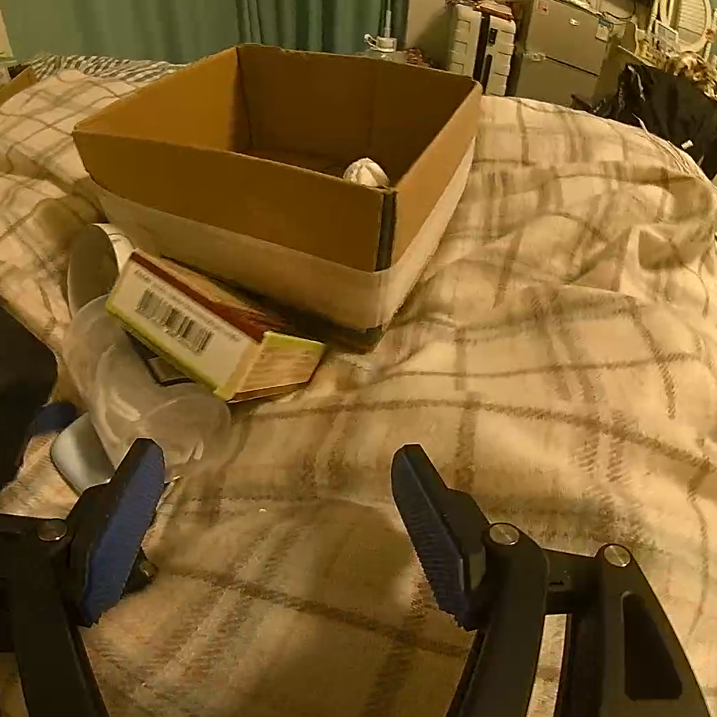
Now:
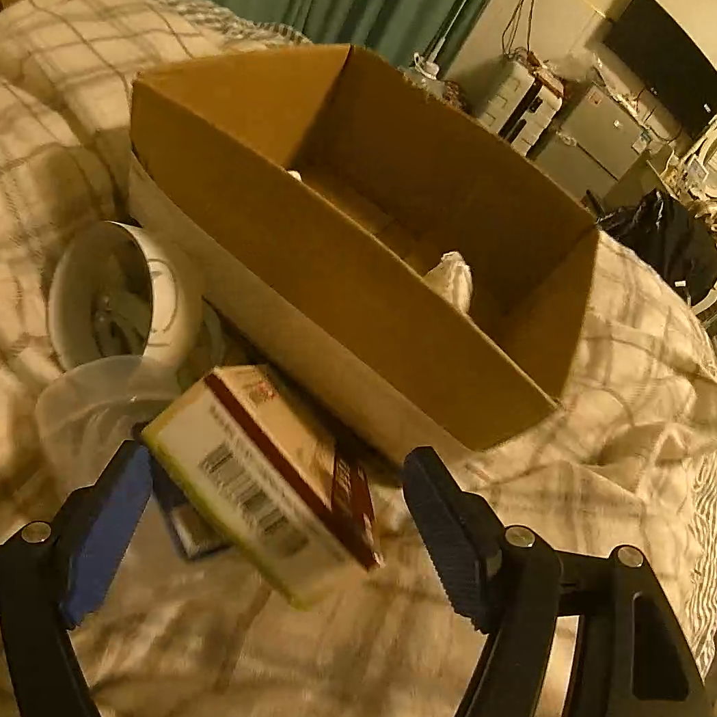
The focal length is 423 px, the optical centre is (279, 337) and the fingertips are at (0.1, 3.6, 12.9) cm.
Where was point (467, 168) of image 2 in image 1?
[361, 97]
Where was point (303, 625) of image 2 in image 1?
[263, 455]
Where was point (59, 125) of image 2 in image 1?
[48, 187]
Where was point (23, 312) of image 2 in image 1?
[50, 308]
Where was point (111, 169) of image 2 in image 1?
[93, 202]
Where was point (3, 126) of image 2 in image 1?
[8, 201]
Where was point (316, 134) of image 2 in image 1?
[243, 124]
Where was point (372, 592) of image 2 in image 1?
[318, 416]
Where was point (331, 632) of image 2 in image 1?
[285, 455]
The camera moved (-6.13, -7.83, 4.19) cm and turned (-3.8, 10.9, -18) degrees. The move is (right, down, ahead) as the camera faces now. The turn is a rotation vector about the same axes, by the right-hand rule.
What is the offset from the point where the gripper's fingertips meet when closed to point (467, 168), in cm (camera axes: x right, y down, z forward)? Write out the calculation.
Match in image 1: (361, 97)
Lens distortion: large, but it has little effect on this depth
Corrected for the turn = (361, 97) rotated by (3.8, -10.9, 18) degrees = (357, 93)
Parallax in x = 357 - 467 = -110 px
Pixels from centre = 357 - 279 = 78 px
Depth = (focal length · move right - pixels from centre · move ahead) / parallax = (423 · (-6.13) - 78 · 4.19) / (-110) = (-2592.99 - 326.82) / (-110) = -2919.81 / (-110) = 26.5 cm
Right of the camera ≈ 13.5 cm
Down from the camera ≈ -12.2 cm
From the fingertips = (right, down, depth) - fingertips = (13.5, -12.2, 26.5) - (0.1, 3.6, 12.9) = (13.4, -15.8, 13.6) cm
Would closing now pinch that exact spot? no
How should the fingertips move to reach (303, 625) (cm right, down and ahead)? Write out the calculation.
Match in image 1: (263, 455)
Lens distortion: too large to triangulate
Depth ≈ 13.2 cm
Right of the camera ≈ 0.9 cm
Down from the camera ≈ 10.8 cm
From the fingertips = (right, down, depth) - fingertips = (0.9, 10.8, 13.2) - (0.1, 3.6, 12.9) = (0.8, 7.2, 0.3) cm
Would closing now pinch that exact spot? no
